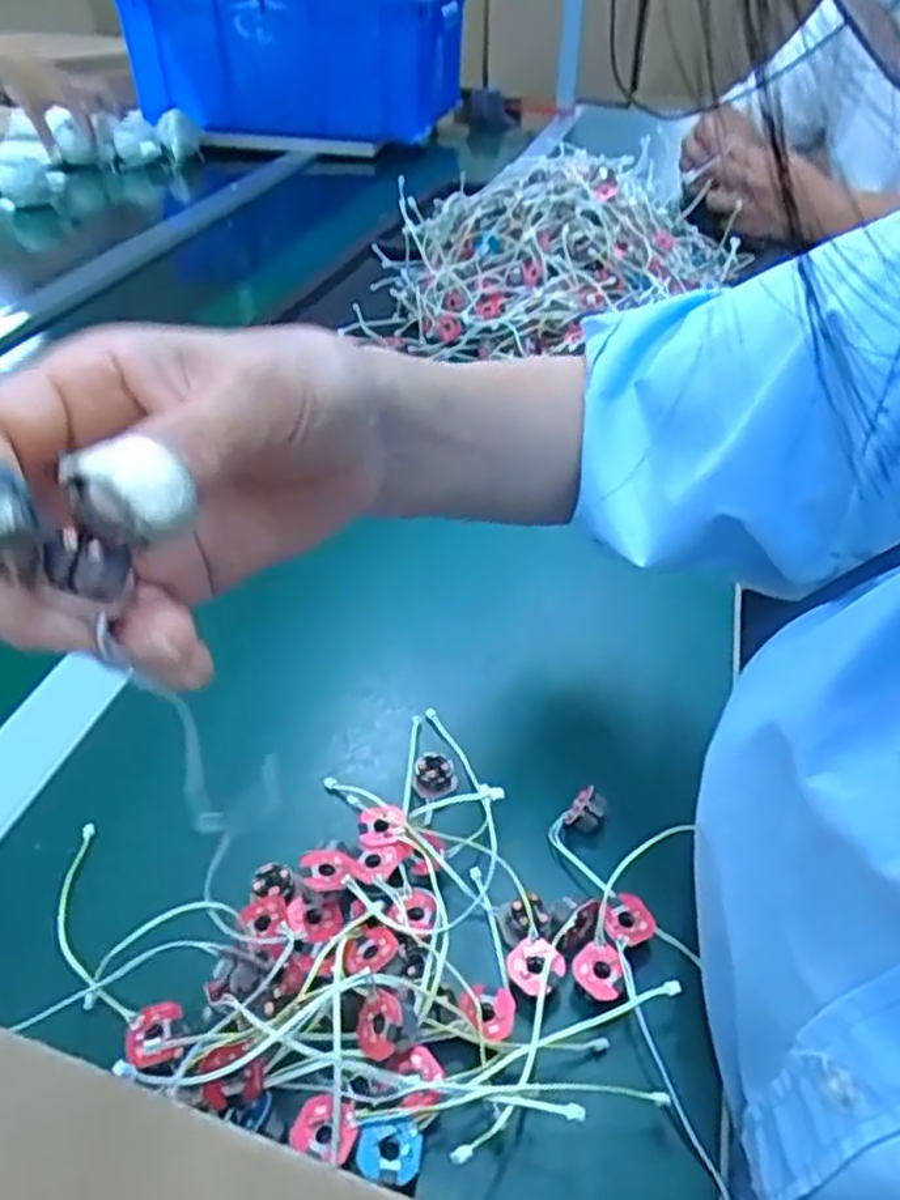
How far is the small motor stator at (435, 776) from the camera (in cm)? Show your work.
Edge pixels: (430, 752), (430, 801)
Physical size ≈ 2.2 cm
Size in the image = 801 - 752 = 49 px
Focal length ≈ 850 px
Depth = focal length · physical size / size in the image = 850 · 2.2 / 49 = 38.2 cm
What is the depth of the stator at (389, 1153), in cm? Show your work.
Edge pixels: (355, 1152), (422, 1152)
Physical size ≈ 2.1 cm
Size in the image = 422 - 355 = 67 px
Depth = focal length · physical size / size in the image = 850 · 2.1 / 67 = 26.6 cm
